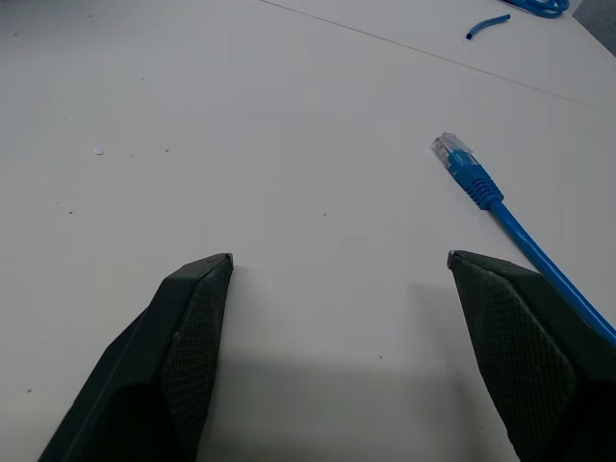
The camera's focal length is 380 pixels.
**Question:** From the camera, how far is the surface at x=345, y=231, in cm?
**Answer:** 12.4

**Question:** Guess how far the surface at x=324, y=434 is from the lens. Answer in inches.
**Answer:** 3.3

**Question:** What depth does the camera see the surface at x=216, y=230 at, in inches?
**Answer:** 4.5

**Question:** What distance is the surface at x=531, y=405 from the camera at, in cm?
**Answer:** 6.4

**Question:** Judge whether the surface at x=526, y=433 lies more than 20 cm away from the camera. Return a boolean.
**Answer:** False

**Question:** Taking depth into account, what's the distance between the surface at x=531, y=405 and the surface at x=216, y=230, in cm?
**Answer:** 8.7

